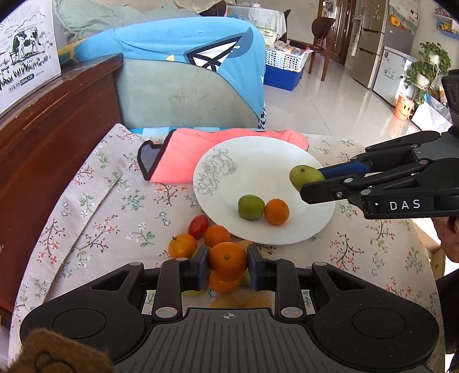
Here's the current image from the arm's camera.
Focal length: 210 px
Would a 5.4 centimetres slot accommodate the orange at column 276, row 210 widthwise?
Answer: yes
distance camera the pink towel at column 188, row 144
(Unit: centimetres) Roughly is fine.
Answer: 34 centimetres
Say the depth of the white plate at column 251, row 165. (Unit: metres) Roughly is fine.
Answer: 0.33 metres
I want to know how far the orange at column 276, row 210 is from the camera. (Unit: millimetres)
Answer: 247 millimetres
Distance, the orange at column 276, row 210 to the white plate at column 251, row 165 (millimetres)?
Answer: 108 millimetres
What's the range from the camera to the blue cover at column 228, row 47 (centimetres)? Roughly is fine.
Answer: 33 centimetres
